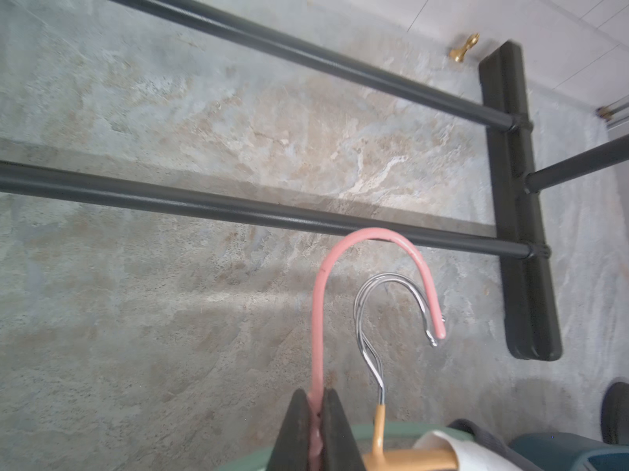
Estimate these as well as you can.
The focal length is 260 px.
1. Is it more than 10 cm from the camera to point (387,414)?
yes
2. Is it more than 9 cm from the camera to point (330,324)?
yes
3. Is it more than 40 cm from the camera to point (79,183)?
no
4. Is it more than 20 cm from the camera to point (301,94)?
yes
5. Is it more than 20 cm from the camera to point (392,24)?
yes
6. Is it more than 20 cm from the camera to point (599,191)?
yes
